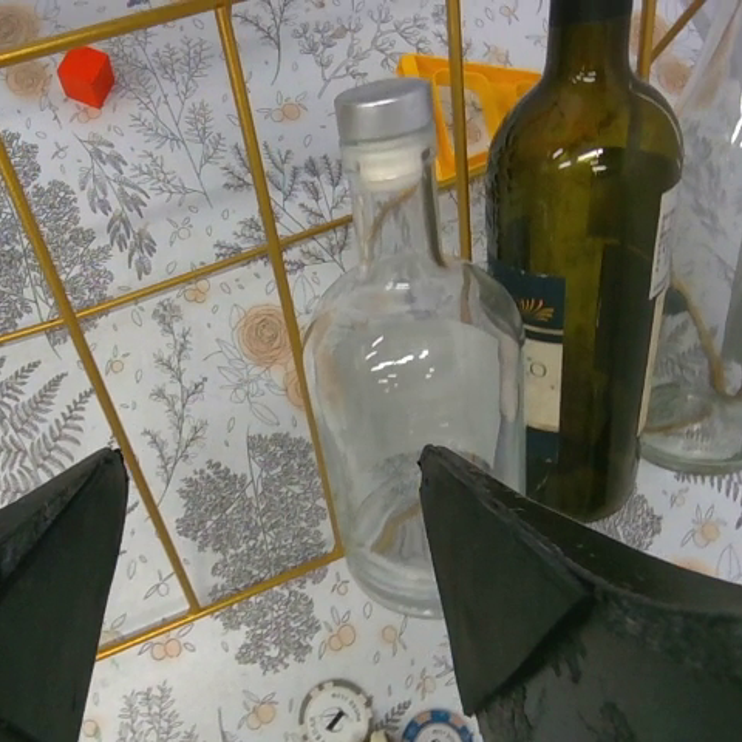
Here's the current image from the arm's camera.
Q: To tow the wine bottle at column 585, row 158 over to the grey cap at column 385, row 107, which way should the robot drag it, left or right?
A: Left.
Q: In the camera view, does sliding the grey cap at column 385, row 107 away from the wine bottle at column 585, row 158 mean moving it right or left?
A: Left.
